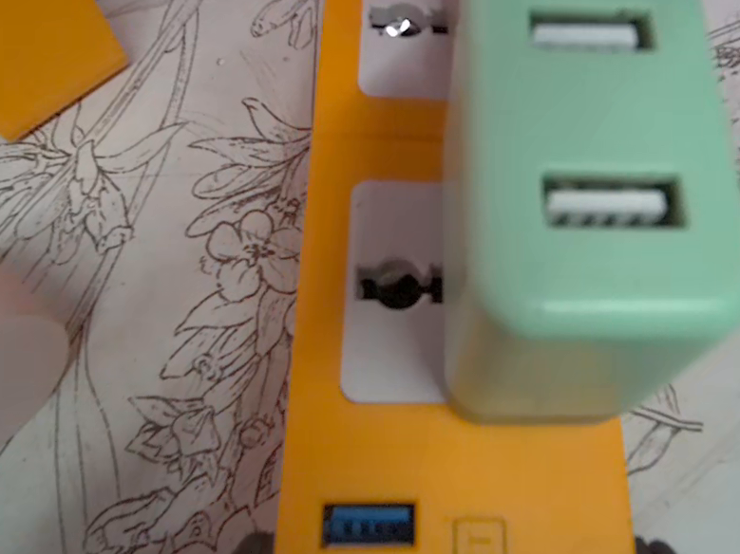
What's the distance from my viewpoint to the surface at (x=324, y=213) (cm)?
9.6 centimeters
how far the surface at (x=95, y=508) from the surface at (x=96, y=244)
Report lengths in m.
0.049 meters
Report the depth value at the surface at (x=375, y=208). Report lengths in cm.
9.5 centimeters
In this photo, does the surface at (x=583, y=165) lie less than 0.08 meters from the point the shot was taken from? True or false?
true
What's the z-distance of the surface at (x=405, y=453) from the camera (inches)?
3.3 inches
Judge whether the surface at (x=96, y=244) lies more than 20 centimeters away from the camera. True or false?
false
